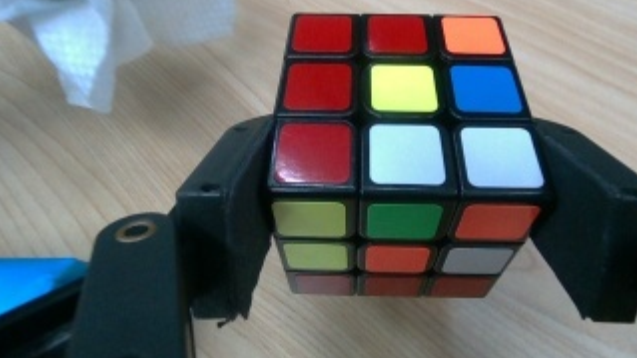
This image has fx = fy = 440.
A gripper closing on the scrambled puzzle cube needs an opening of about five centimetres.
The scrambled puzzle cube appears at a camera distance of eight centimetres.
